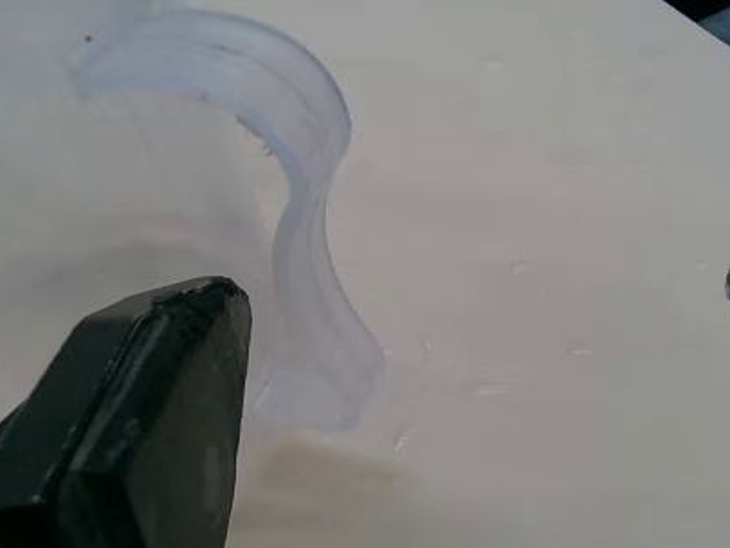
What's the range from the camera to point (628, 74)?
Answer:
Roughly 0.262 metres
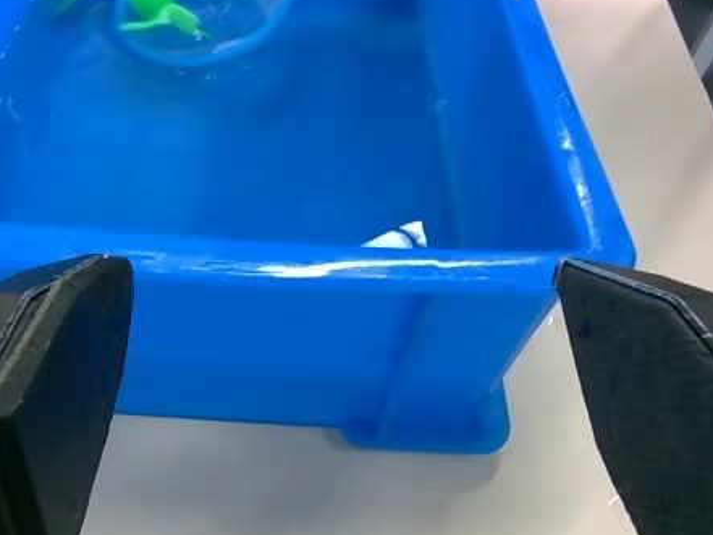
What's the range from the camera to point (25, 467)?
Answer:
Roughly 0.057 metres
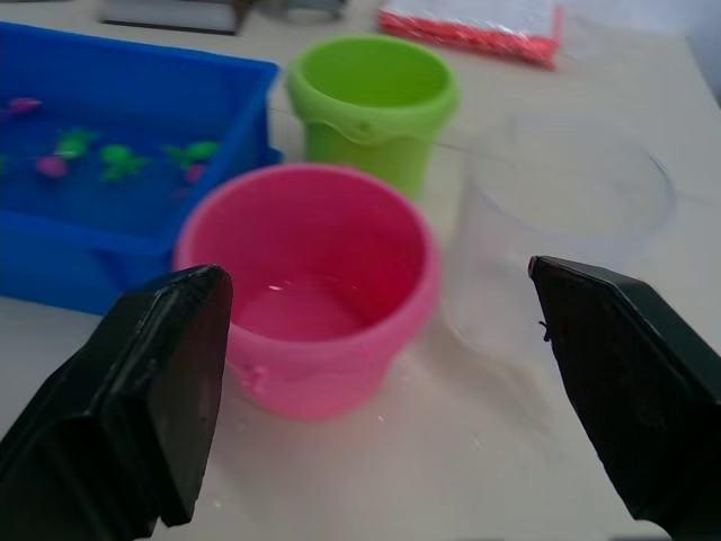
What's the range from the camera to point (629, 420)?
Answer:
Roughly 0.066 metres
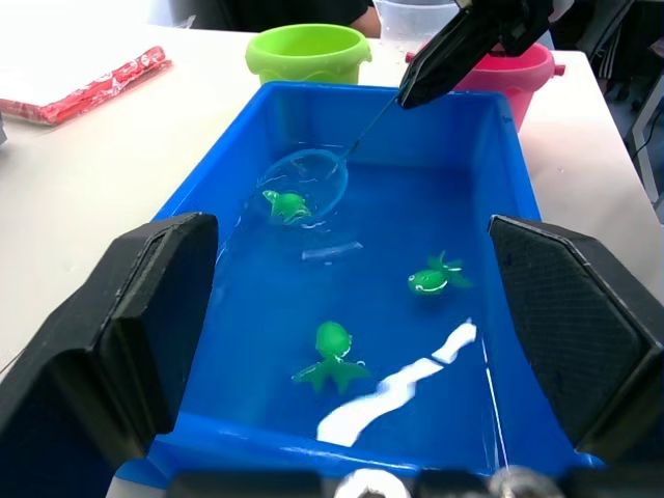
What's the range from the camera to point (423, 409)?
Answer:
Roughly 0.203 metres
